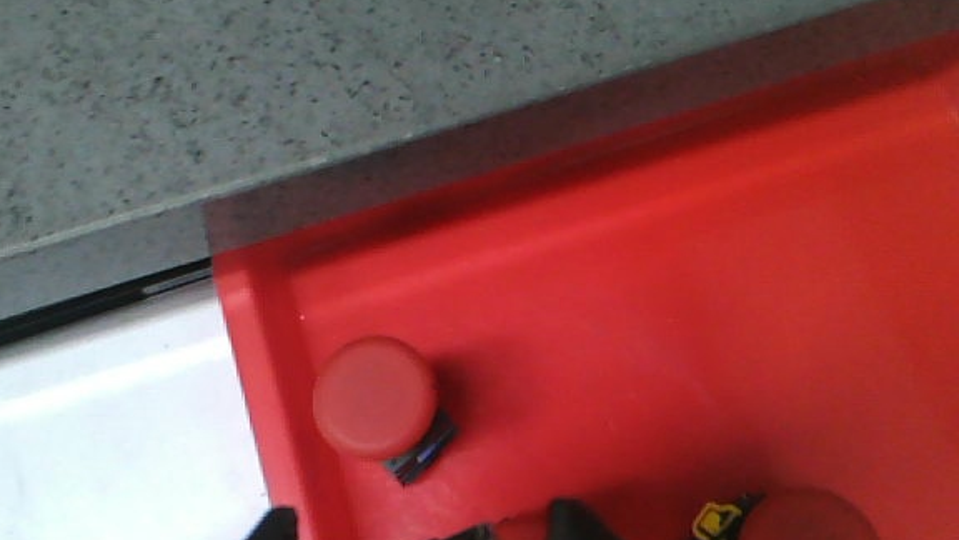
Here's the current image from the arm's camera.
[request] Depth to the red button at (377,389), please. Report lengths in inches. Answer in JSON.
[reply] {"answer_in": 10}
[request] Determine whether the red button at (377,389) is narrower than 0.66 inches. Answer in JSON.
[reply] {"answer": false}
